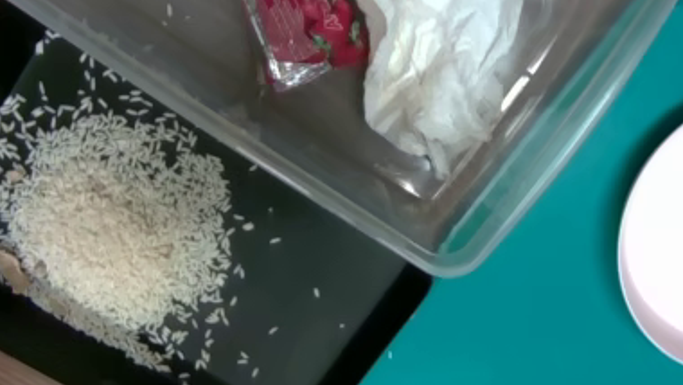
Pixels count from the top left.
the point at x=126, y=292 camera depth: 384 millimeters.
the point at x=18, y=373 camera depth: 403 millimeters.
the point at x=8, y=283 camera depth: 387 millimeters.
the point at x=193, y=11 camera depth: 347 millimeters.
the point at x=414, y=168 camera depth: 352 millimeters.
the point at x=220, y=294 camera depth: 382 millimeters.
